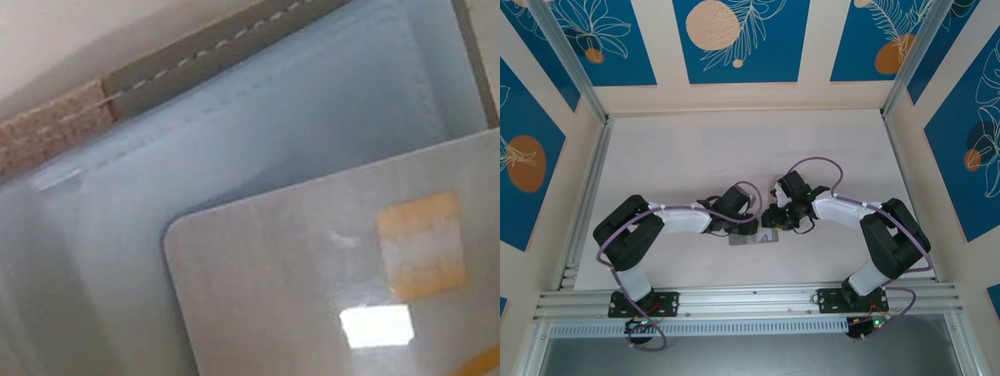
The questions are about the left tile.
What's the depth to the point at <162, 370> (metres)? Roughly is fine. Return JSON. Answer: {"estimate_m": 0.09}
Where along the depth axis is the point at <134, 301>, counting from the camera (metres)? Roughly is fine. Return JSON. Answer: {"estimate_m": 0.09}
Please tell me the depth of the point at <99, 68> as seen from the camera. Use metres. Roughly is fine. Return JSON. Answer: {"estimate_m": 0.09}
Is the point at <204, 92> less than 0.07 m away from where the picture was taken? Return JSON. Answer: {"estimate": false}
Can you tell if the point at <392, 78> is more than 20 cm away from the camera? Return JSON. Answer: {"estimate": false}
